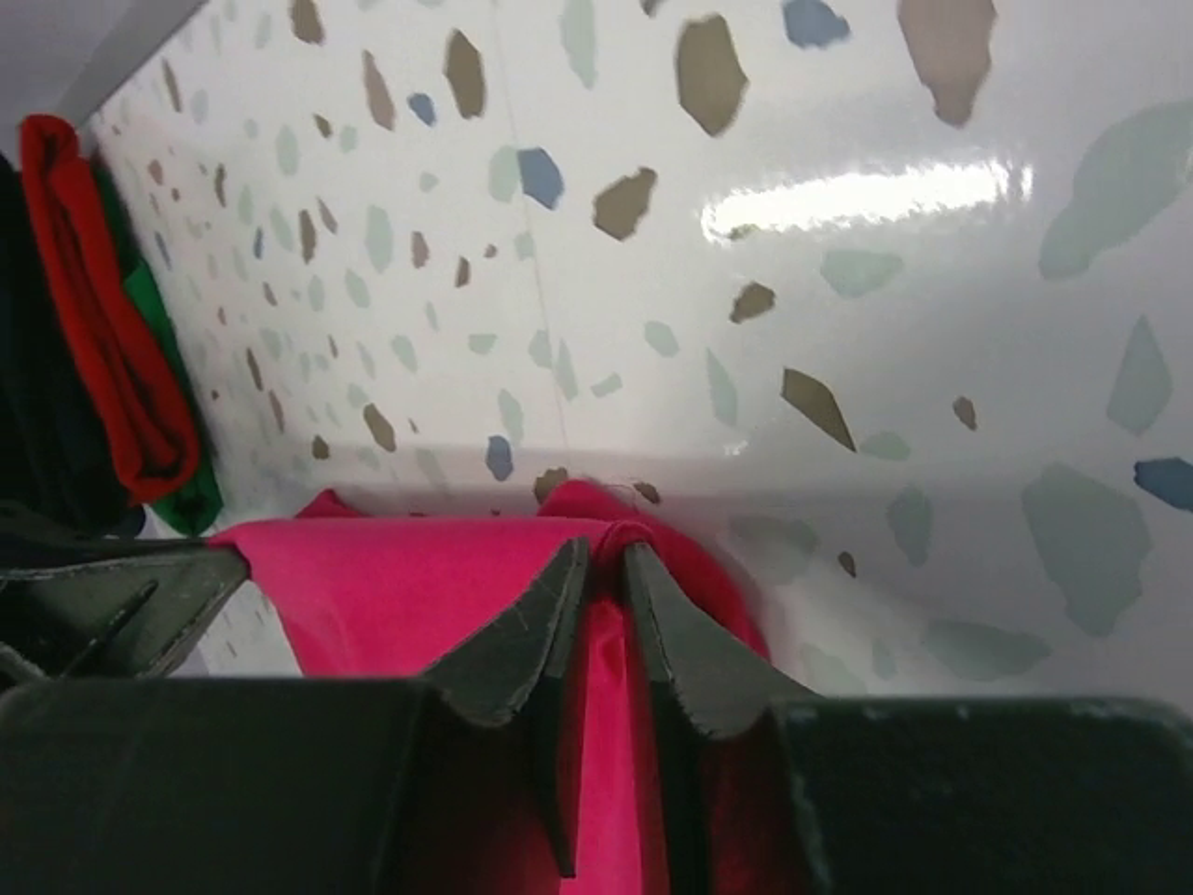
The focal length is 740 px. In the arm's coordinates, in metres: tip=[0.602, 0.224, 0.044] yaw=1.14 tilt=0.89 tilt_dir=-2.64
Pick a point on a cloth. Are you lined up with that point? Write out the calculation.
Cloth: at (125, 373)
Spot straight below the gripper: (604, 547)
Offset right in the image ≈ -0.362 m
Offset up in the image ≈ -0.036 m, ignoring height (the point only appears above the landing spot because of the viewpoint)
Image right, in the arm's axes = (cos(yaw), sin(yaw)) = (cos(1.14), sin(1.14)) = (0.418, 0.909)
Image up, in the arm's axes = (-sin(yaw), cos(yaw)) = (-0.909, 0.418)
Move = offset right * image right + offset up * image up = -0.362 * (0.418, 0.909) + (-0.036) * (-0.909, 0.418) = (-0.119, -0.344) m
New position = tip + move = (0.602, 0.224) + (-0.119, -0.344) = (0.483, -0.120) m
Length of the move = sqrt((-0.119)^2 + (-0.344)^2) = 0.364 m
Lined up (within 0.02 m)? 0.364 >= 0.02, so no
